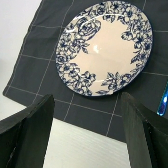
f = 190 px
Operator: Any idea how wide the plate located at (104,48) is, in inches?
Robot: approximately 8.3in
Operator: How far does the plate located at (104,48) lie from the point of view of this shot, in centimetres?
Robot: approximately 39.0cm
